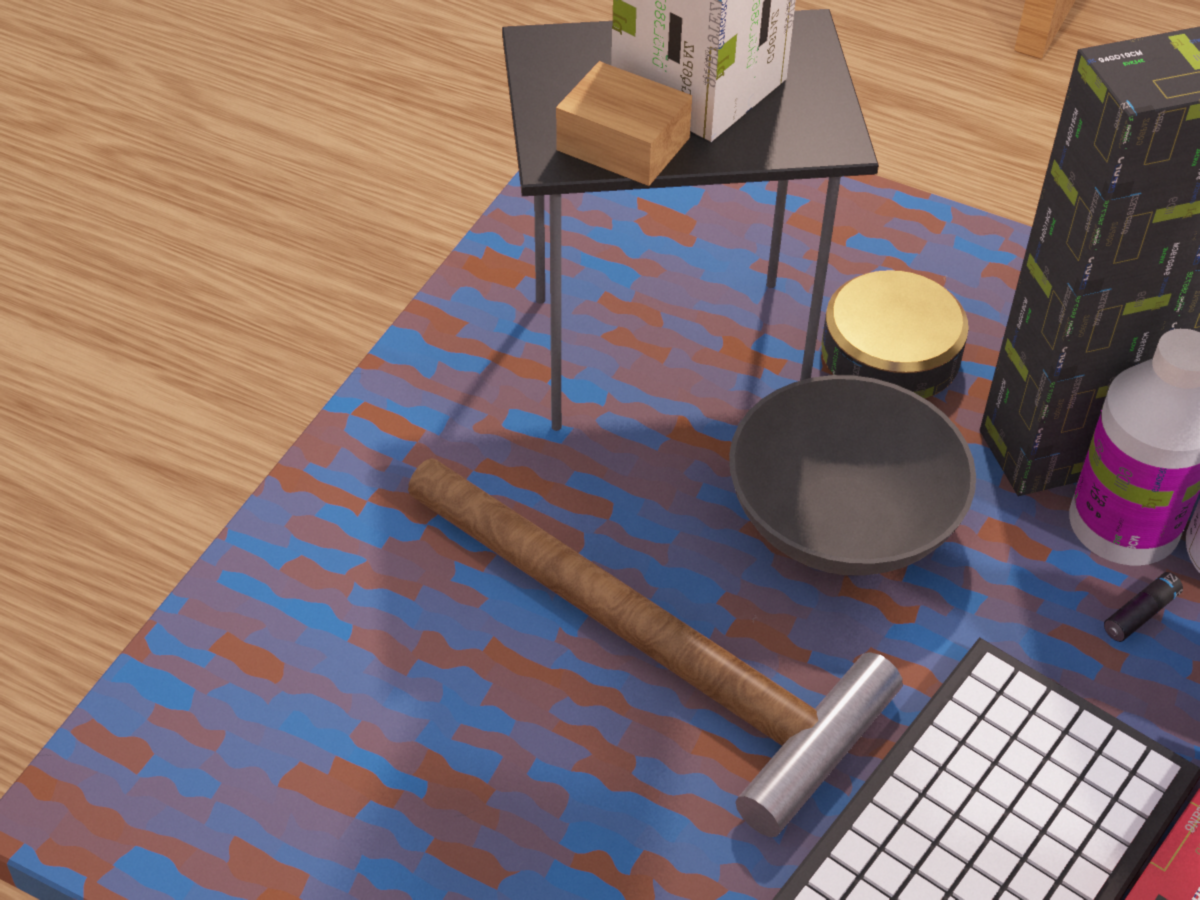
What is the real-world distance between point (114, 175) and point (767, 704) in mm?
1428

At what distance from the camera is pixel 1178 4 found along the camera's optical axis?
2.375m

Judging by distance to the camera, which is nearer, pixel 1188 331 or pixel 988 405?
pixel 1188 331

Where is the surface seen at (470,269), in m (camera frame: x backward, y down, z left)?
(-1.174, -0.115, 0.082)

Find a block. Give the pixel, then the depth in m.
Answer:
(623, 122), 0.917 m

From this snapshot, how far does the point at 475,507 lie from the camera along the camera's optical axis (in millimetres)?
1016

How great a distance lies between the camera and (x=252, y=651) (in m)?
0.982

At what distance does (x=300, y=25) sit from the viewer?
7.610ft

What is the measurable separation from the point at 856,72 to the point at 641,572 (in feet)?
4.574

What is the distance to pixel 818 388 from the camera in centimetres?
105.6

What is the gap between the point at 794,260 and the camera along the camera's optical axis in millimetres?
1184

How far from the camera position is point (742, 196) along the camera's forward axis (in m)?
1.223

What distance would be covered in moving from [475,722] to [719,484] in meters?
0.209

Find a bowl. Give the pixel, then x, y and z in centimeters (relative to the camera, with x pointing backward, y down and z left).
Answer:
[851, 474], at (-106.2, 1.4, -14.5)

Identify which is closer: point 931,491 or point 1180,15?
point 931,491

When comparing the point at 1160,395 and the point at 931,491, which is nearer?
the point at 1160,395

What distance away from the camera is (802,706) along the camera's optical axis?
36.82 inches

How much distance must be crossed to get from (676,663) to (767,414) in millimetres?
168

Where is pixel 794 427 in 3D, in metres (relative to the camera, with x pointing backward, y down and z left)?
(-1.061, -0.013, -0.112)
